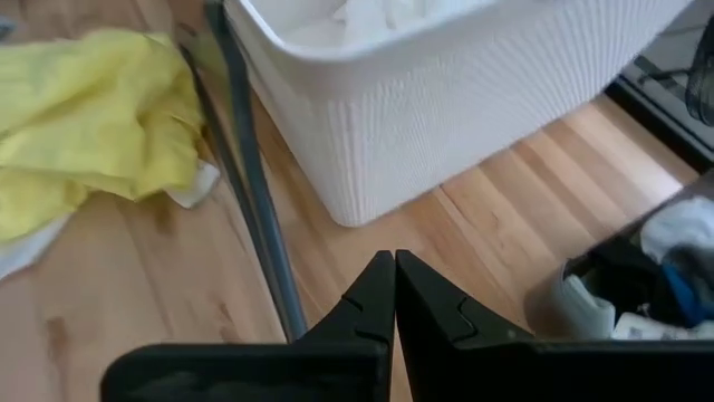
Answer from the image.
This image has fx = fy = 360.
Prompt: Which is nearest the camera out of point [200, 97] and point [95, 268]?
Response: point [95, 268]

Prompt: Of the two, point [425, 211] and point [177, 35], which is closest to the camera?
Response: point [425, 211]

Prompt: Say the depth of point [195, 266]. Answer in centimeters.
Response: approximately 32.2 cm

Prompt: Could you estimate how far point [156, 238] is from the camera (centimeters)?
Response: approximately 33.4 cm

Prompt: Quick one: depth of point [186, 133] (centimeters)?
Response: approximately 35.0 cm

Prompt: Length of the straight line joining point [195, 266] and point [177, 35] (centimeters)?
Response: approximately 30.8 cm

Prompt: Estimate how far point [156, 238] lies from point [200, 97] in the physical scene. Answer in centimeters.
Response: approximately 15.8 cm

